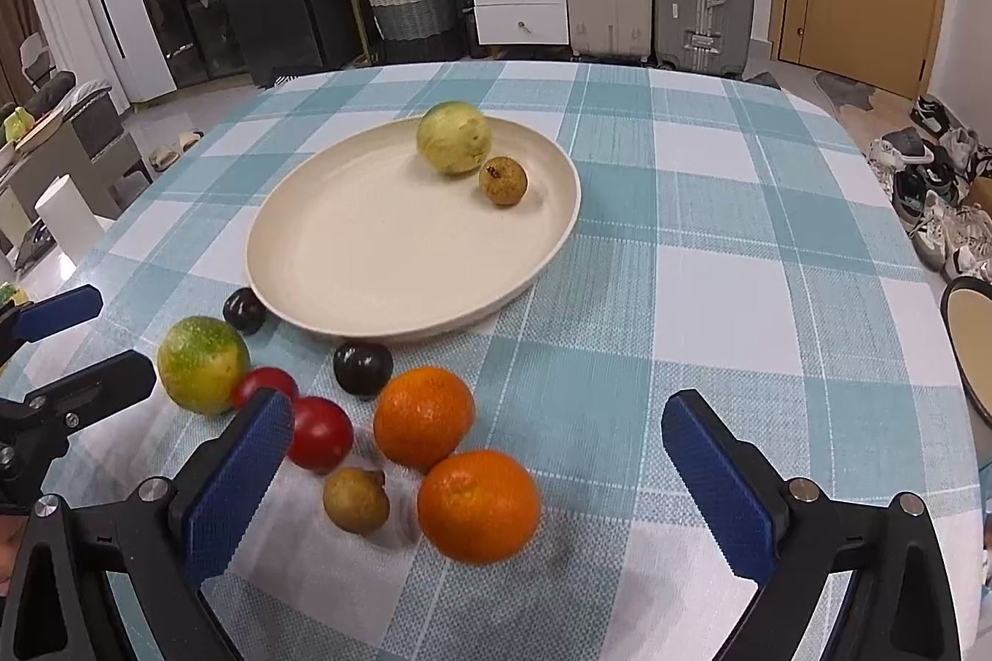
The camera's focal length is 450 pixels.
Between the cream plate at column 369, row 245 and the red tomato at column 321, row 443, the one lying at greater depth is the cream plate.
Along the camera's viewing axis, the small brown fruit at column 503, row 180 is 25.5cm out.
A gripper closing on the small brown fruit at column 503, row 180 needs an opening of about 3.0cm.
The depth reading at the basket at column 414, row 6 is 153.9cm.
